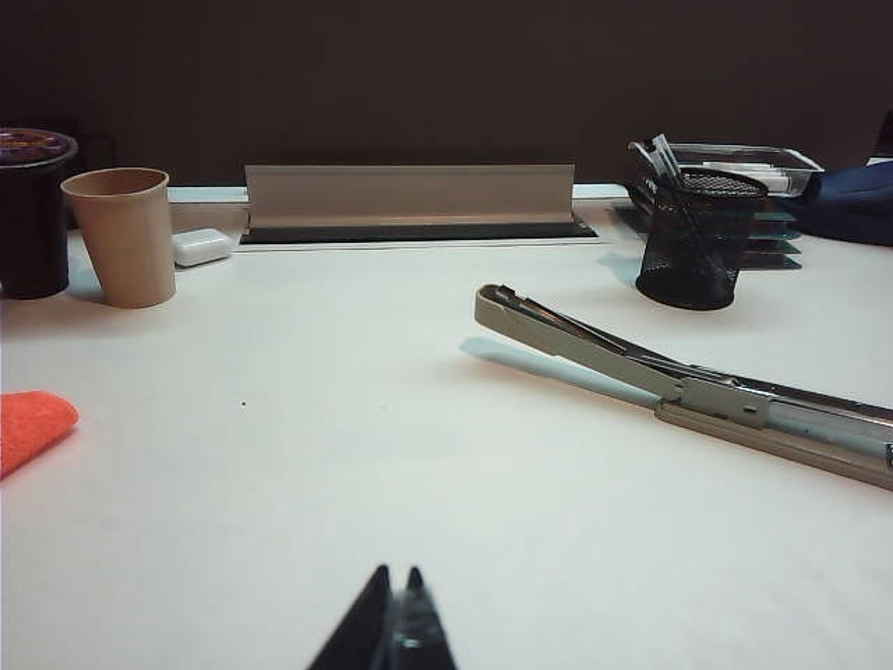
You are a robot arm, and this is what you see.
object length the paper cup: 0.11 meters.
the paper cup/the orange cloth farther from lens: The paper cup.
